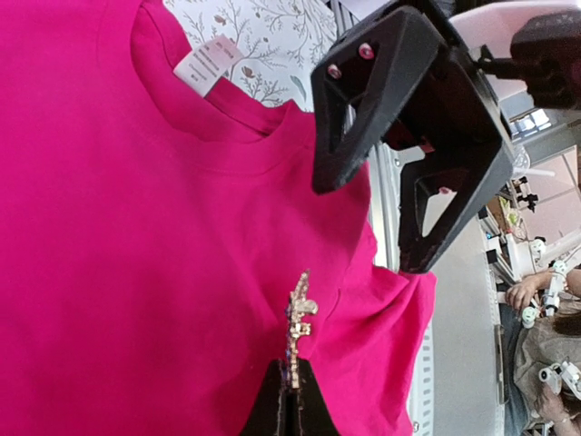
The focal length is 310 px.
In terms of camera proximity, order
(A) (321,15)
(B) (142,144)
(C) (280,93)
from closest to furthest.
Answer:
(B) (142,144) → (C) (280,93) → (A) (321,15)

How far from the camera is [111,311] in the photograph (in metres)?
0.103

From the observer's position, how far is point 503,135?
12.5 cm

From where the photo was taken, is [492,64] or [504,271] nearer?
[492,64]

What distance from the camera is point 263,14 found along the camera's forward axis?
263 mm

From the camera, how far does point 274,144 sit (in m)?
0.184

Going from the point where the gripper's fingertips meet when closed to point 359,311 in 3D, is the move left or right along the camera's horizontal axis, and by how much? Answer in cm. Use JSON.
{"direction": "right", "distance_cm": 4.6}

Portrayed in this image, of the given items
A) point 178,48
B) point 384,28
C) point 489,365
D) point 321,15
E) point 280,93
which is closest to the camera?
point 384,28

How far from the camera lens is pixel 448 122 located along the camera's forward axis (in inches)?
5.33

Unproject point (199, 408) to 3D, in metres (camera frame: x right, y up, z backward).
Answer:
(-0.037, -0.082, -0.109)

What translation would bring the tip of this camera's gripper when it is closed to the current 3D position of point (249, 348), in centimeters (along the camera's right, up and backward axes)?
(-1.8, -0.9, -3.7)

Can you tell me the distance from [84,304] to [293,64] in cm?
25.5

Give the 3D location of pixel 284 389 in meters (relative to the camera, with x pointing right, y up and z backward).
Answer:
(-0.001, -0.048, -0.077)

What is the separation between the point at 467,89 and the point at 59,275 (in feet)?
0.603

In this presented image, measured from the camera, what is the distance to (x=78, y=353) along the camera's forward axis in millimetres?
88

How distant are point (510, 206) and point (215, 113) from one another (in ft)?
8.597

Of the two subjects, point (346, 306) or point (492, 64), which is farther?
point (346, 306)

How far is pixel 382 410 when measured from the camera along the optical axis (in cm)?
18.3

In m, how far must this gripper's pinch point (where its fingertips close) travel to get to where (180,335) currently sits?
0.051

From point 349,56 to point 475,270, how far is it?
495 millimetres

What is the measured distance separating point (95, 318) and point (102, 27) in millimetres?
151

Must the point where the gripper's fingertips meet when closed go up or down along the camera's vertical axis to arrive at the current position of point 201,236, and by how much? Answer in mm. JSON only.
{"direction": "up", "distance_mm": 41}

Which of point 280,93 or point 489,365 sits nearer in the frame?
point 280,93

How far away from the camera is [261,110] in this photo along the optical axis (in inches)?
7.73

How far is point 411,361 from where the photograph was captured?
20.2cm

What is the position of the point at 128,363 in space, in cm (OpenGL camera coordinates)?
(-6.2, -5.8, -10.0)

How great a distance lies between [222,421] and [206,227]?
3.51 inches
